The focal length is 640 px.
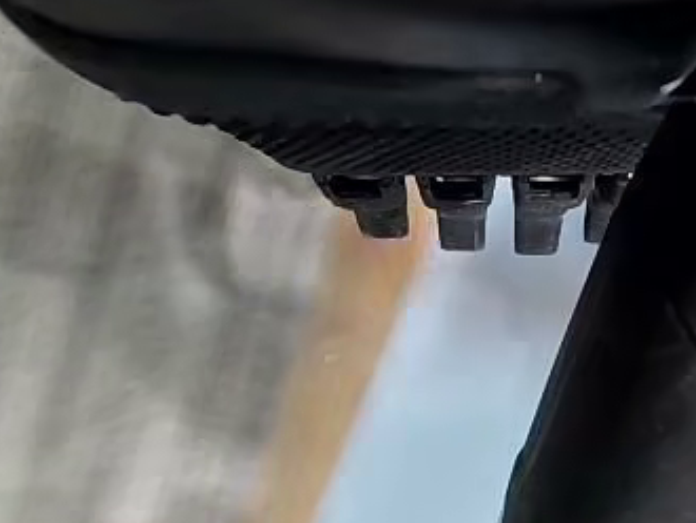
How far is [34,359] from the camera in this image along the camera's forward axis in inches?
22.93

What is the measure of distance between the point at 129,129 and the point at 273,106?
0.537 m

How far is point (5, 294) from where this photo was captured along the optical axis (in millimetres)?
568

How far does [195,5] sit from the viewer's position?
0.190 ft

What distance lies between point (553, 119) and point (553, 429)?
0.115ft

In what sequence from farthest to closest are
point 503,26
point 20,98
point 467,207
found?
point 20,98 → point 467,207 → point 503,26

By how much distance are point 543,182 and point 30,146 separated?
498 mm

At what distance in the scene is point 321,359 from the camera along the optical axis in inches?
23.75

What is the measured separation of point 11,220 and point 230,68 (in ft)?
1.799

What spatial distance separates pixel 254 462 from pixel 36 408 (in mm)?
190

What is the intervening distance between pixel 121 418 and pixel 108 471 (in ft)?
0.162

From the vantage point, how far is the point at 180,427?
24.91 inches

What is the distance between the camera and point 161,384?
61.8cm

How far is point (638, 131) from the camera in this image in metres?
0.071

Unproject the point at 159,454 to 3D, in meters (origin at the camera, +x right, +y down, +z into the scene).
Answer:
(-0.166, 0.178, 0.629)

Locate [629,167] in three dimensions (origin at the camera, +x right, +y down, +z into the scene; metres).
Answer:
(0.042, -0.014, 0.090)

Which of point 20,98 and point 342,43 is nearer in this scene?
point 342,43

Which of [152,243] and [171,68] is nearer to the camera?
[171,68]

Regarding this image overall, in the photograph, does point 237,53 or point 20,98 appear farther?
point 20,98

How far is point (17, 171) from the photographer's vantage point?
1.824ft

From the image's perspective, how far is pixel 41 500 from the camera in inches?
23.72

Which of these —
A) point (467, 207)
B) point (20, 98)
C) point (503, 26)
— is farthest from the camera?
point (20, 98)

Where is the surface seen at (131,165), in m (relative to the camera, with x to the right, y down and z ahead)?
(-0.167, -0.075, 0.578)
